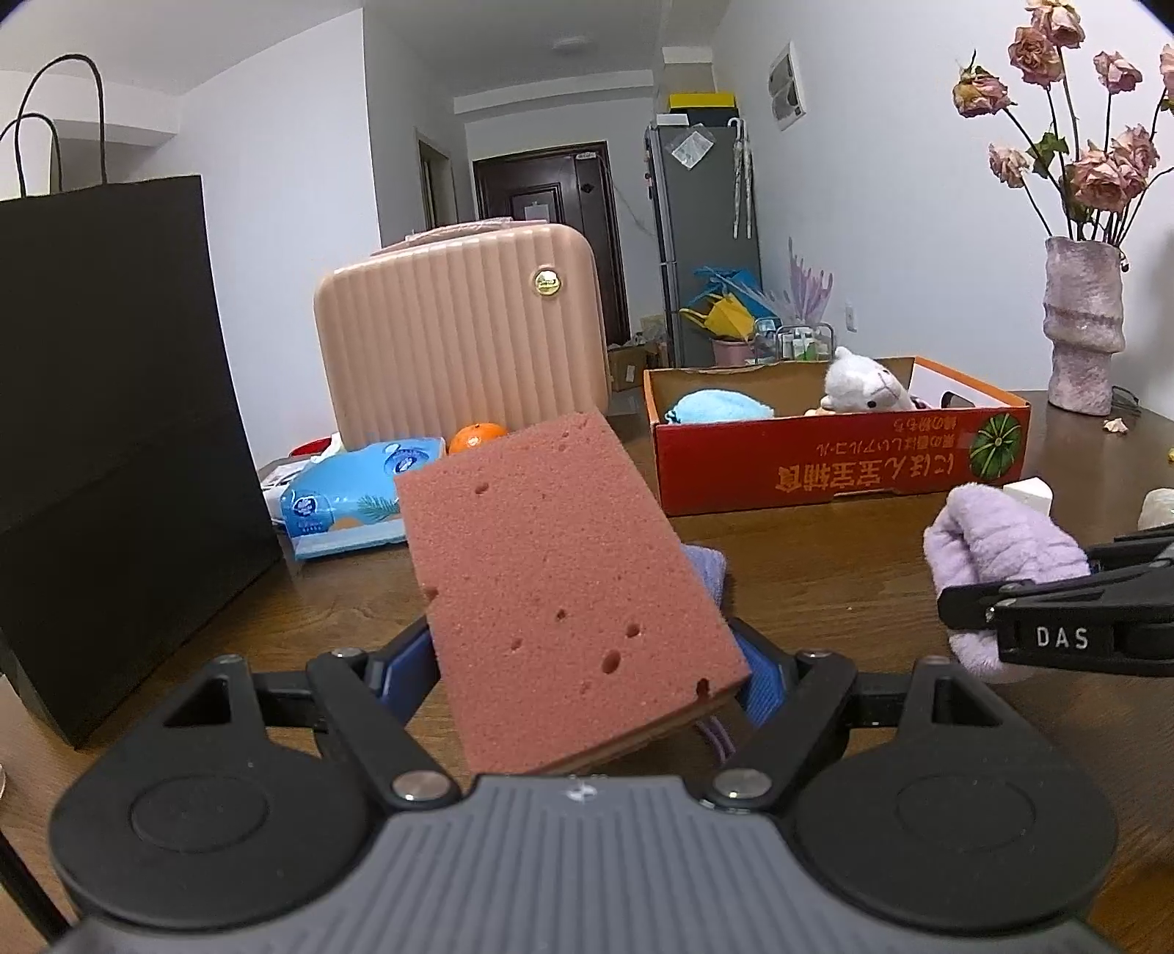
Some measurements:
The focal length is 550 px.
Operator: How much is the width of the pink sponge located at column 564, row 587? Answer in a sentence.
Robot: For the pink sponge located at column 564, row 587, the width is 2.6 inches.
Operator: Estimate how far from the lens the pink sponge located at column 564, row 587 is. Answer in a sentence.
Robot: The pink sponge located at column 564, row 587 lies at roughly 5.2 inches from the camera.
